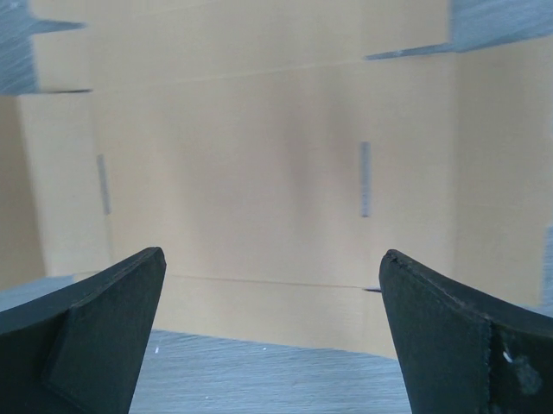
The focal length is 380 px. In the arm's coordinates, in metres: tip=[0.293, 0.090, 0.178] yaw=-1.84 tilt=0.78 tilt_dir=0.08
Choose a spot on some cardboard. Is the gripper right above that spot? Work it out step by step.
Cardboard: pixel (238, 97)
Going straight down, the gripper lands at: (337, 204)
Gap right in the picture: about -0.083 m
Gap up in the picture: about 0.088 m
Picture right, in the arm's axes = (cos(yaw), sin(yaw)) = (cos(-1.84), sin(-1.84)) = (-0.266, -0.964)
Picture up, in the arm's axes = (-sin(yaw), cos(yaw)) = (0.964, -0.266)
Move = gap right * picture right + gap up * picture up = -0.083 * (-0.266, -0.964) + 0.088 * (0.964, -0.266) = (0.107, 0.057) m
Goal = tip + move = (0.293, 0.090) + (0.107, 0.057) = (0.400, 0.147) m
Length of the move = sqrt(0.107^2 + 0.057^2) = 0.121 m
Lined up (within 0.02 m)? 0.121 >= 0.02, so no
